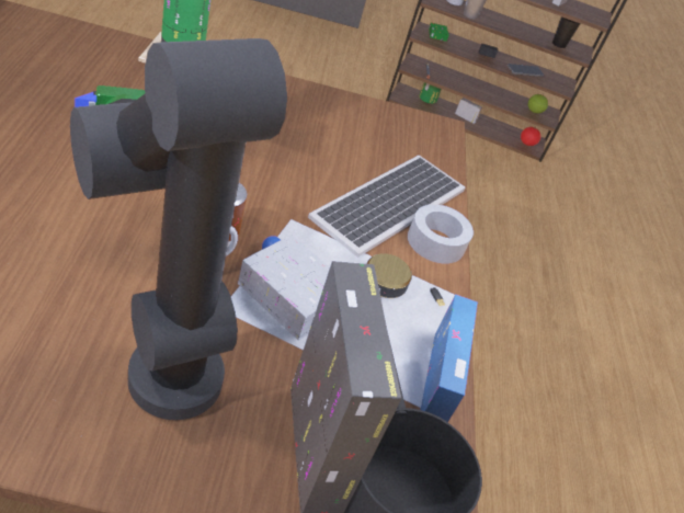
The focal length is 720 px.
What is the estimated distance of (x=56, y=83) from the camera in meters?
1.50

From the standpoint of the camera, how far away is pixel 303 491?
953mm

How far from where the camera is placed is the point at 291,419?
3.474 feet

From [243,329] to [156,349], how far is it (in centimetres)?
26.8

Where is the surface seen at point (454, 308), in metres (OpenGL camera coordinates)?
(0.178, -0.083, -1.158)

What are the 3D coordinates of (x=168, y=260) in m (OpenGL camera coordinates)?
(-0.204, -0.005, -0.847)

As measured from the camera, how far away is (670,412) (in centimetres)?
225.3

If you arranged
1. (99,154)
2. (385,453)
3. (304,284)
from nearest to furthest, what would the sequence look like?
1. (99,154)
2. (385,453)
3. (304,284)

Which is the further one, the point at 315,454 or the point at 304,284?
the point at 304,284

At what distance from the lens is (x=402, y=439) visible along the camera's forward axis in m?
1.05

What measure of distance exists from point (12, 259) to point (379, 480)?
0.67m

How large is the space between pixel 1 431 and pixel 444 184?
38.48 inches

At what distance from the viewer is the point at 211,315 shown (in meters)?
0.93

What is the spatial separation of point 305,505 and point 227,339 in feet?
0.77

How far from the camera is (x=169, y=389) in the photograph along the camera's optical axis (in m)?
1.00

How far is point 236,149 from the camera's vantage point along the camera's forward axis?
747 millimetres

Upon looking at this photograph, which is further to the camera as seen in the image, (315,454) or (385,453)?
(385,453)

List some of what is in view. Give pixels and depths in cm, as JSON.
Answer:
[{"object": "keyboard", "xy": [385, 205], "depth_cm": 144.6}, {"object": "pot", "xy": [415, 486], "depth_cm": 102.6}, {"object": "box", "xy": [342, 390], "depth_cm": 80.8}]
